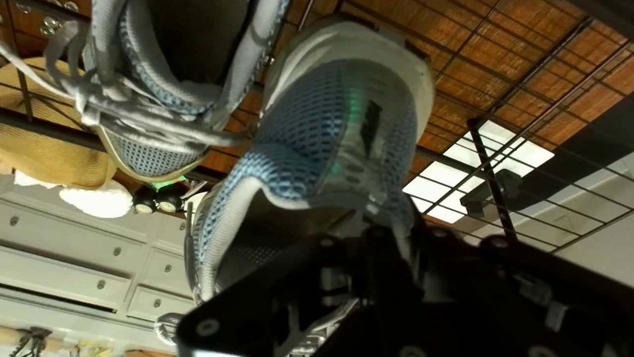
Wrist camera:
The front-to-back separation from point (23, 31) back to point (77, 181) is 12.3 centimeters.
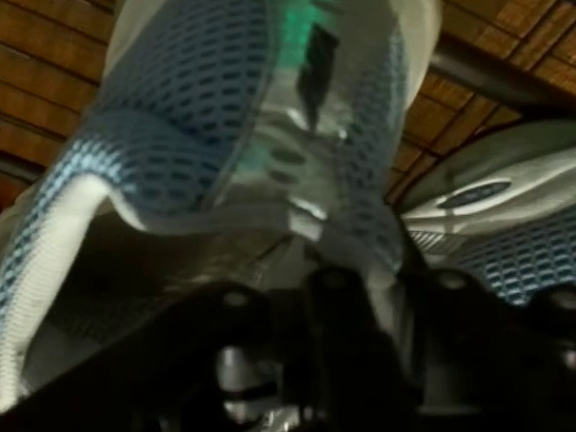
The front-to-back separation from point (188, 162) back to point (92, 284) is 4.3 centimeters.
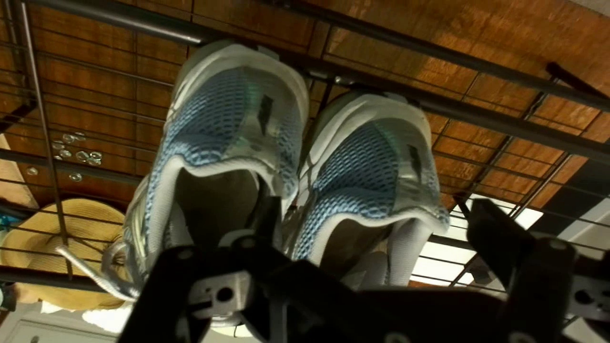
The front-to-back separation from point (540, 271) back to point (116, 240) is 60.1 centimeters.
